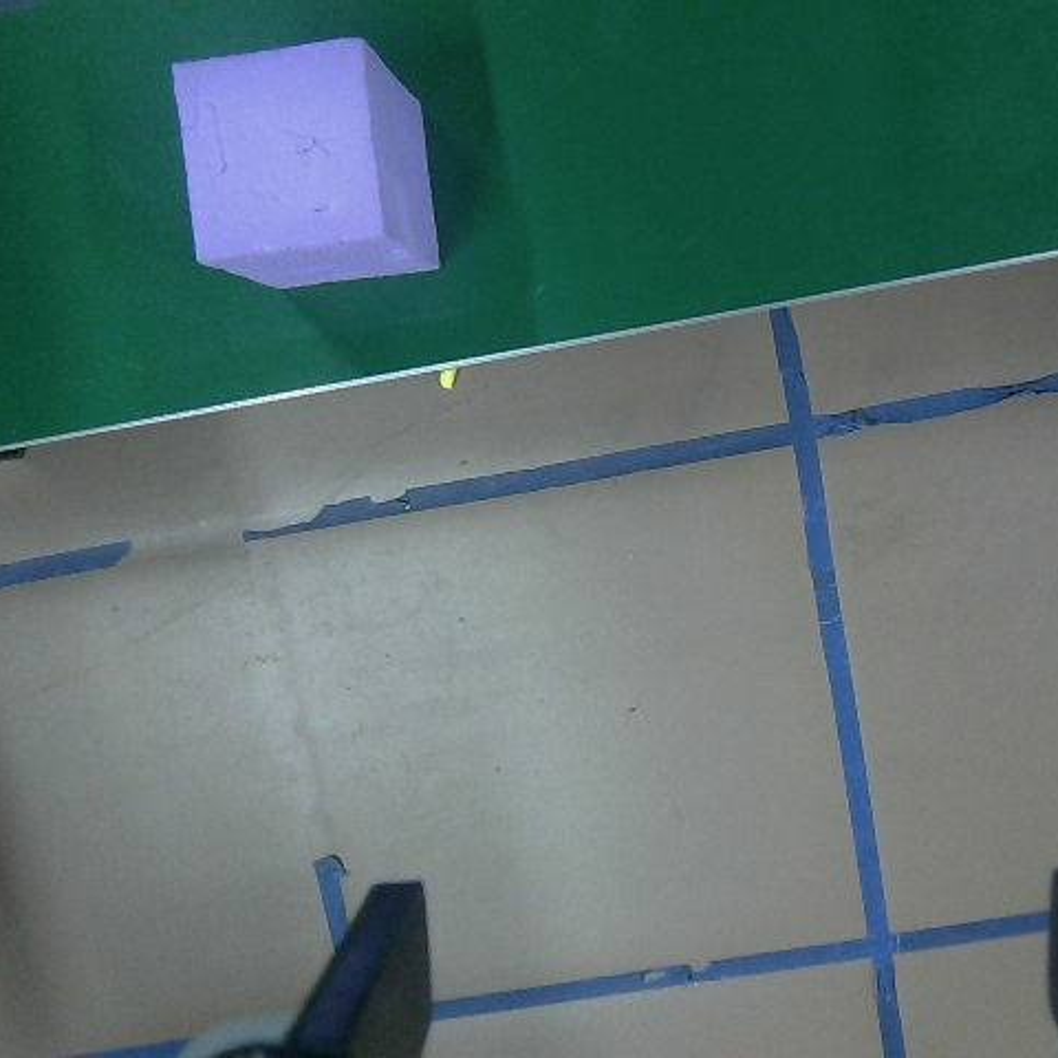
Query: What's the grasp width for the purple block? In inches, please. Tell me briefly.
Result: Roughly 3.0 in.
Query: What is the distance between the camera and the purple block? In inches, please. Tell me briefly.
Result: 12.2 in, roughly.
